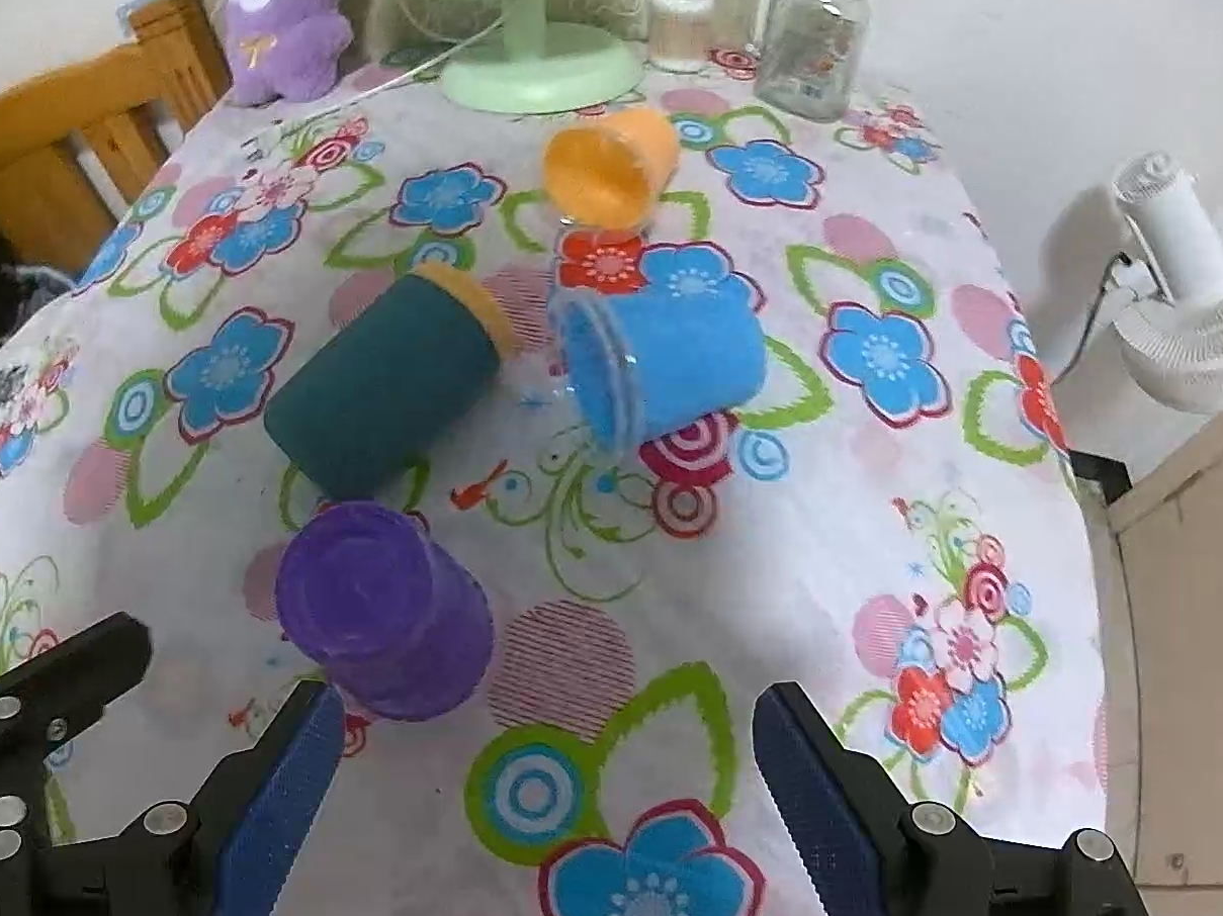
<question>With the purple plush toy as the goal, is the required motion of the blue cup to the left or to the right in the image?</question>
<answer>left</answer>
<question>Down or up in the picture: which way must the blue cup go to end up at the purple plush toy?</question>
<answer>up</answer>
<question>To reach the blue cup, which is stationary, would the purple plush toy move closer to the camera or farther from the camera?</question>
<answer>closer</answer>
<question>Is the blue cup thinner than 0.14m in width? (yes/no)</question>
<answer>yes</answer>
